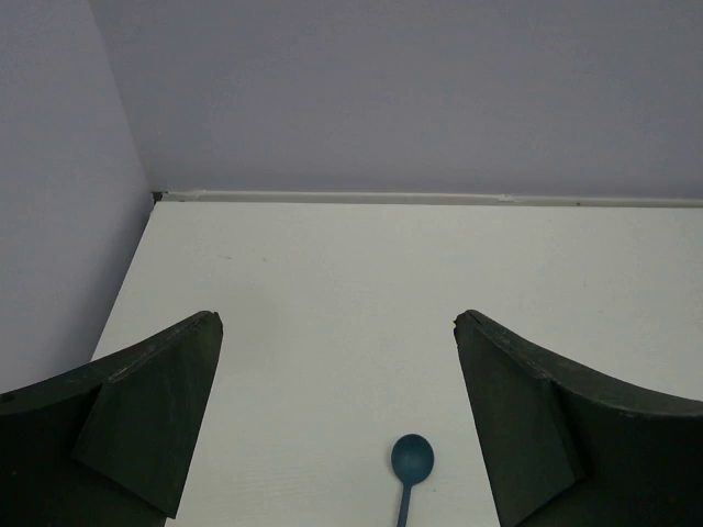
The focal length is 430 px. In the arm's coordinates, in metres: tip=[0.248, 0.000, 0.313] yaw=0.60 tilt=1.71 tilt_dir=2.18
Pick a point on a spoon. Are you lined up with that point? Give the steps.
Spoon: pixel (411, 456)
Spot straight below the gripper: below the image
Gap right in the image ≈ 0.082 m
Gap up in the image ≈ 0.084 m
Image right, in the arm's axes = (cos(yaw), sin(yaw)) = (cos(0.60), sin(0.60)) = (0.825, 0.565)
Image up, in the arm's axes = (-sin(yaw), cos(yaw)) = (-0.565, 0.825)
Move = gap right × image right + gap up × image up = 0.082 × (0.825, 0.565) + 0.084 × (-0.565, 0.825) = (0.020, 0.116) m
New position = tip + move = (0.248, 0.000) + (0.020, 0.116) = (0.268, 0.116) m
Length of the move = √(0.020² + 0.116²) = 0.118 m
Lined up (within 0.02 m)? 0.118 ≥ 0.02, so no
